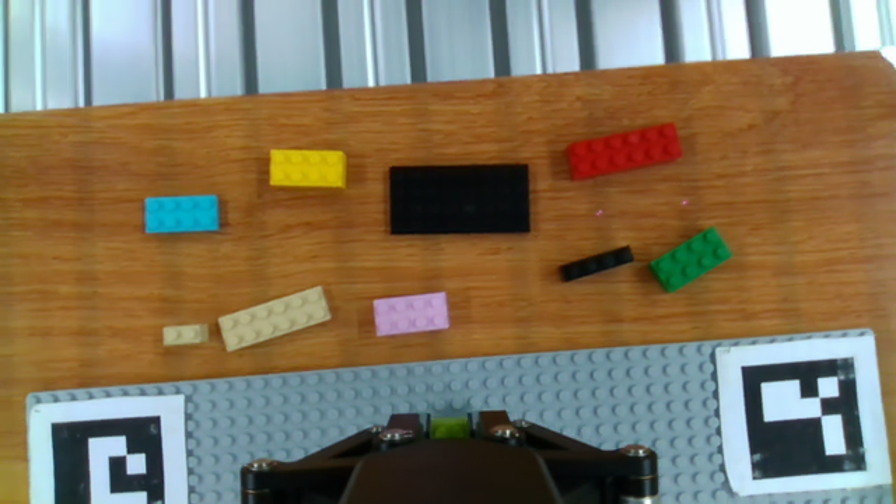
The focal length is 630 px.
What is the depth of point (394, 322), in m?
0.28
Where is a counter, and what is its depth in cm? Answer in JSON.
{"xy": [784, 167], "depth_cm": 29.3}
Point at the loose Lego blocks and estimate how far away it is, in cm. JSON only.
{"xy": [410, 314], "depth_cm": 28.2}
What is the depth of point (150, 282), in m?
0.29
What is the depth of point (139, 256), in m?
0.30
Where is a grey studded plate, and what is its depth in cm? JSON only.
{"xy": [562, 399], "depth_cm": 28.4}
